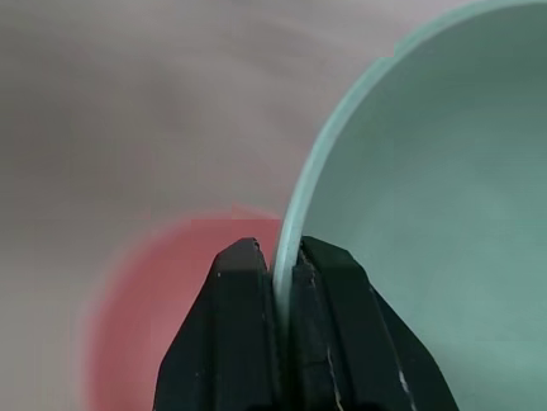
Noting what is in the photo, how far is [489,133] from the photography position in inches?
4.74

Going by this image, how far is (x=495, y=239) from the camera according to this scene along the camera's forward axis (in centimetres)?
13.0

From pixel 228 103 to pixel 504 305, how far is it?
23.9 centimetres

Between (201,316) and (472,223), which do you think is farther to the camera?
(472,223)

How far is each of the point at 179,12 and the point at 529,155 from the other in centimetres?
31.3

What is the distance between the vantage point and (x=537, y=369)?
13.6 centimetres

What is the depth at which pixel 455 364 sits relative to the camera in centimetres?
12.9

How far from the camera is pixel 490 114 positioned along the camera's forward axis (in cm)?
11.7

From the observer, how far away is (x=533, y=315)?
0.444ft

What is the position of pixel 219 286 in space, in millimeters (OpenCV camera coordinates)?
(-8, 12, 72)

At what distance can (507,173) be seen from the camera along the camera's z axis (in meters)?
0.13

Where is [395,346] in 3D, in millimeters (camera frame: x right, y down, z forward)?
(16, 18, 67)

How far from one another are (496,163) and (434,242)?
24 mm

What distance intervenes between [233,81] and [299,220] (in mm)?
287

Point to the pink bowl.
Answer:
(156, 326)

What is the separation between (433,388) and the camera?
64 mm

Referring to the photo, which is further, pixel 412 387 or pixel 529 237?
pixel 529 237
